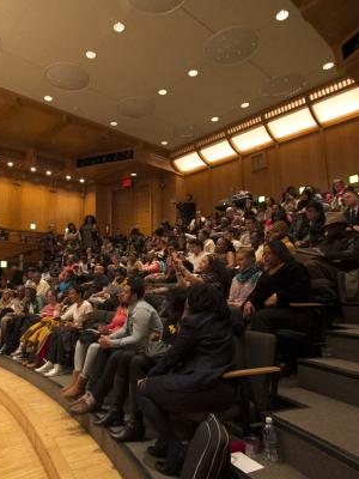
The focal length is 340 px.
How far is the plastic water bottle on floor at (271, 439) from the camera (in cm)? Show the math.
Edges: (269, 415), (271, 462)
True size ≈ 23.2 cm
Apparent size = √((271 - 269)² + (462 - 415)²) = 47 px
Depth = focal length × true size / apparent size = 340 × 23.2 / 47 = 167.8 cm
